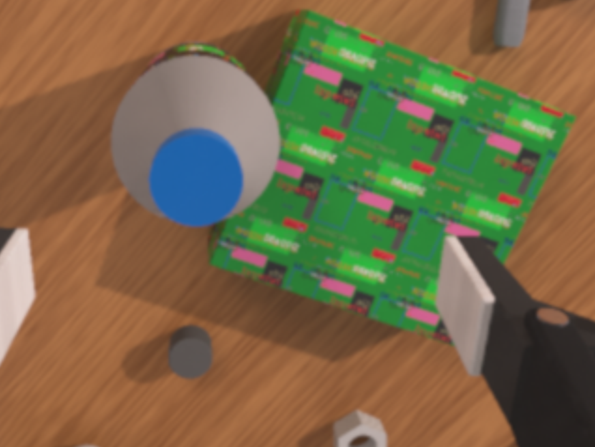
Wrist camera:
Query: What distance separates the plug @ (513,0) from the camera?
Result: 40.9cm.
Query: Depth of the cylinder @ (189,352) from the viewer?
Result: 43.7cm.
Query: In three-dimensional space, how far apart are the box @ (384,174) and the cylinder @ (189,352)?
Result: 16.5cm.
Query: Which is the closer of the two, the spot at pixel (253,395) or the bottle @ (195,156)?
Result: The bottle @ (195,156).
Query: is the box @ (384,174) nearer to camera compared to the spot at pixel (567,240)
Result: Yes.
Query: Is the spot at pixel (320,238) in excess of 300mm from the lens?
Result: Yes.
